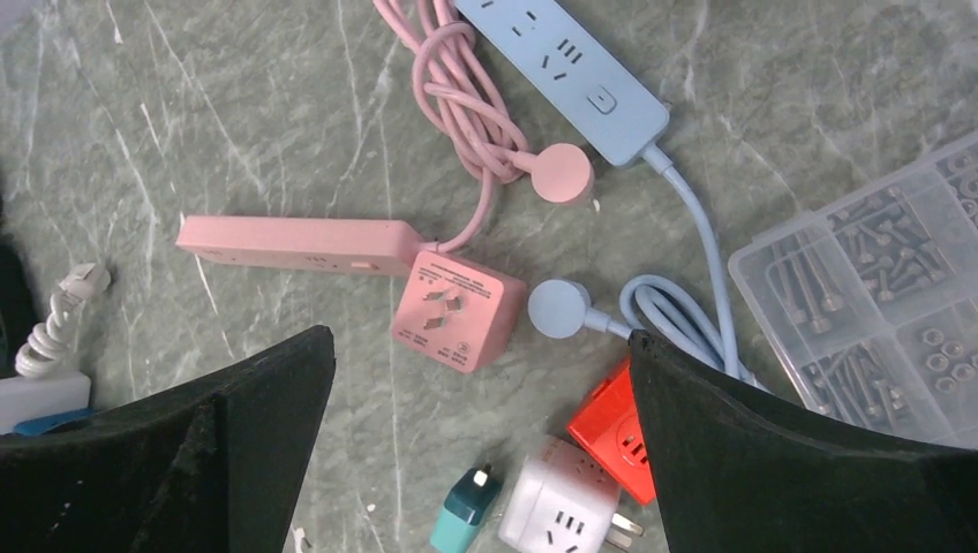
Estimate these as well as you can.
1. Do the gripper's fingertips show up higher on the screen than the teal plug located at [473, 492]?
Yes.
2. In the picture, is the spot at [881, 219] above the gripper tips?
Yes.
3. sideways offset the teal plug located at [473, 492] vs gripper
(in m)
Measured sideways from the fingers, the position of the teal plug located at [473, 492] is 0.011 metres left.
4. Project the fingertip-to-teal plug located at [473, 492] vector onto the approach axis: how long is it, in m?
Ignoring sideways offset, the teal plug located at [473, 492] is ahead of the fingertips along the tool axis by 0.021 metres.
